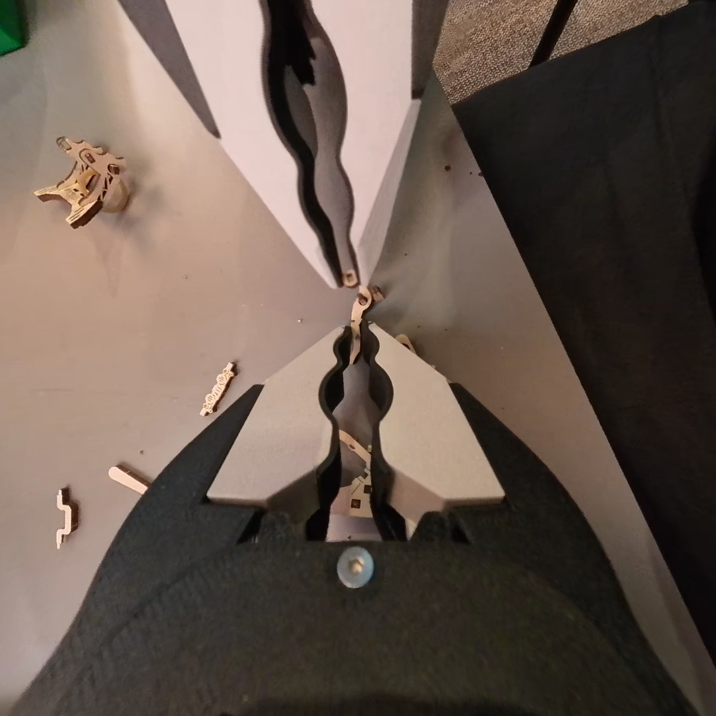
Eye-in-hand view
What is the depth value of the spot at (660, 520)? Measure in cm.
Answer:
It's about 13.5 cm away.
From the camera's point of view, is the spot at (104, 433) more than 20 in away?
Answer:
no
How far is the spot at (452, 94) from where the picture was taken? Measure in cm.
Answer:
The spot at (452, 94) sits about 82.0 cm away.
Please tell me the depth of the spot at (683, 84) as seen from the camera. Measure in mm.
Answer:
142 mm, roughly.
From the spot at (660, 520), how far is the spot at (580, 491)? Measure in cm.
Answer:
That's roughly 3.6 cm.
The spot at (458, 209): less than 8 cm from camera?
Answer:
no
